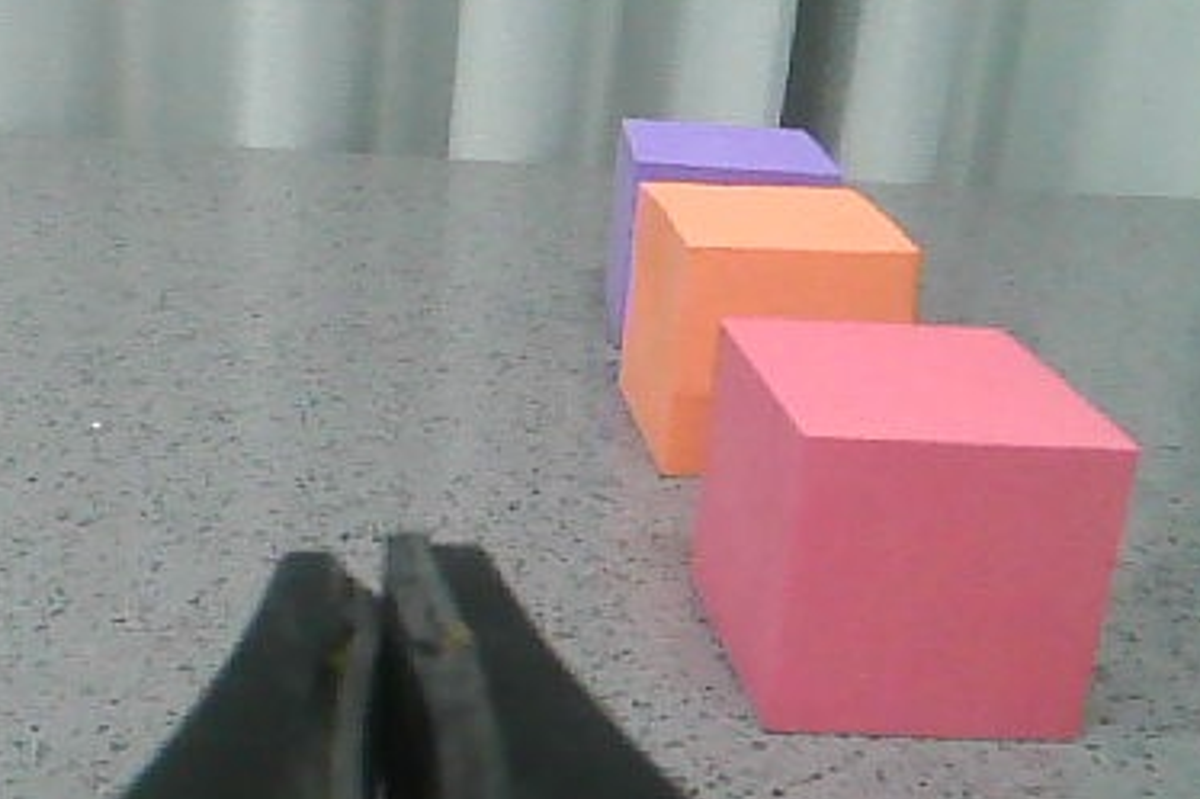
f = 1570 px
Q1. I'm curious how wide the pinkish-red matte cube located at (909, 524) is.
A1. Approx. 8.1 cm

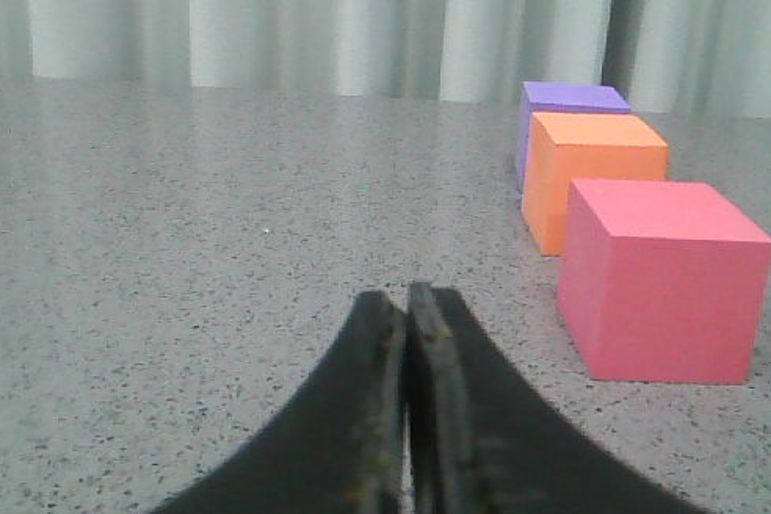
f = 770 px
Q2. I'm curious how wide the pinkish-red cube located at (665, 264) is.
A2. Approx. 8.2 cm

